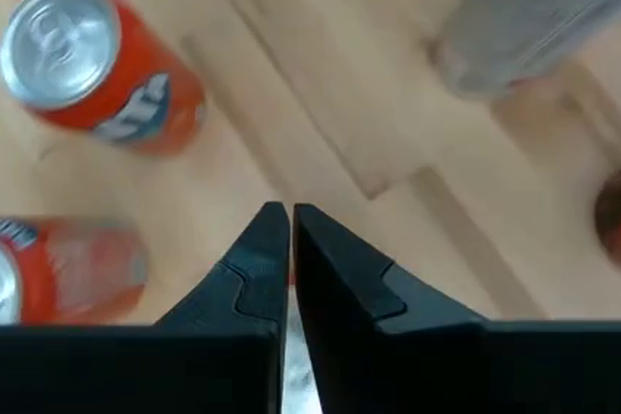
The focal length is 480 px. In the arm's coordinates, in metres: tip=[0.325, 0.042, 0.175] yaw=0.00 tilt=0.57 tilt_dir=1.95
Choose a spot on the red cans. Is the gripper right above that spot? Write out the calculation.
Red cans: pixel (91, 276)
Where the gripper would land: (341, 226)
Offset right in the picture ≈ -0.114 m
Offset up in the picture ≈ -0.024 m
Picture right, in the arm's axes = (cos(yaw), sin(yaw)) = (cos(0.00), sin(0.00)) = (1.000, 0.000)
Picture up, in the arm's axes = (-sin(yaw), cos(yaw)) = (0.000, 1.000)
Move = offset right * picture right + offset up * picture up = -0.114 * (1.000, 0.000) + (-0.024) * (0.000, 1.000) = (-0.114, -0.024) m
Goal = tip + move = (0.325, 0.042) + (-0.114, -0.024) = (0.211, 0.018) m
Distance to move = sqrt((-0.114)^2 + (-0.024)^2) = 0.116 m
Lined up (within 0.02 m)? 0.116 >= 0.02, so no
